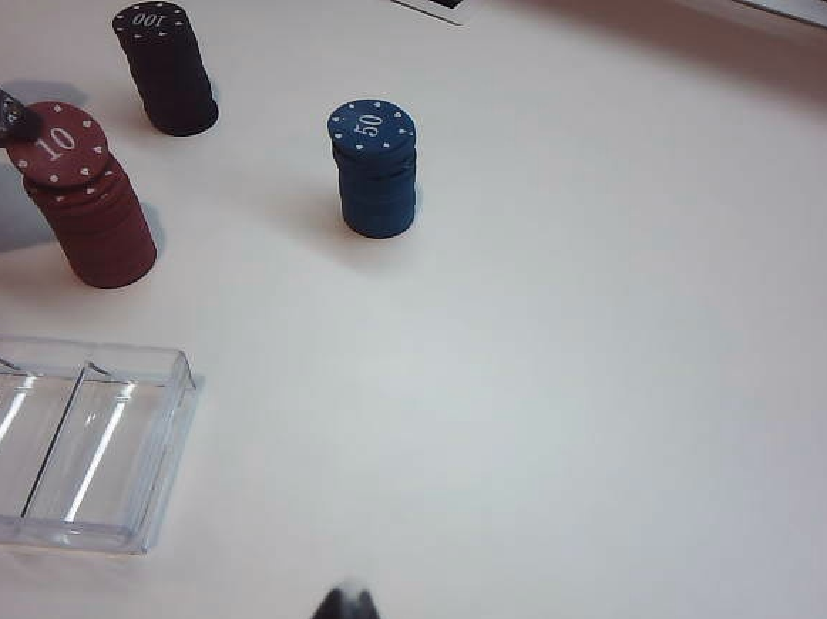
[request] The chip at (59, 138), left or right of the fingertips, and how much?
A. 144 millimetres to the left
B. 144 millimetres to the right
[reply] A
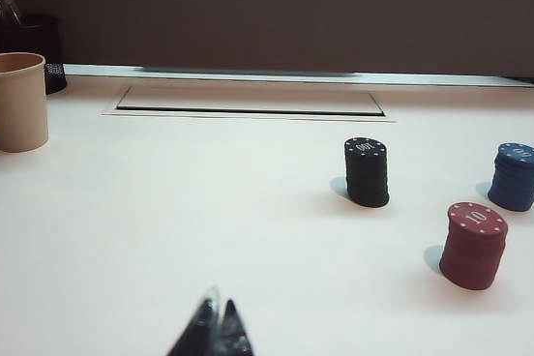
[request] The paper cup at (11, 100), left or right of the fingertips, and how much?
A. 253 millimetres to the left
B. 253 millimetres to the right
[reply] A
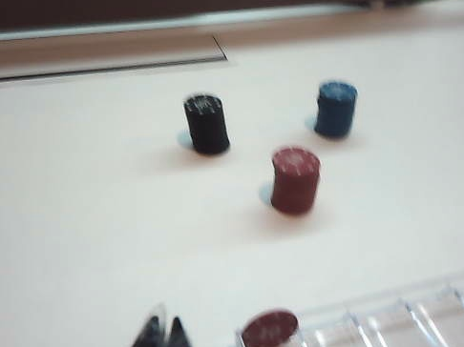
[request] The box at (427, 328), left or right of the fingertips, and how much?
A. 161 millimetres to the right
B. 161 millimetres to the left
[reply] A
